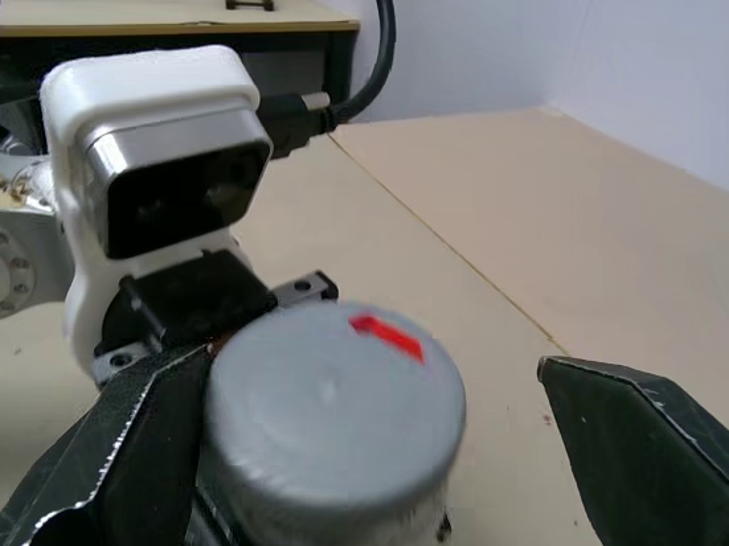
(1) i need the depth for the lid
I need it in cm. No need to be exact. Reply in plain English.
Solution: It's about 9 centimeters away.
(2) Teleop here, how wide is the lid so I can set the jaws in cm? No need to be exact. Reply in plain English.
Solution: Approximately 5 centimeters.
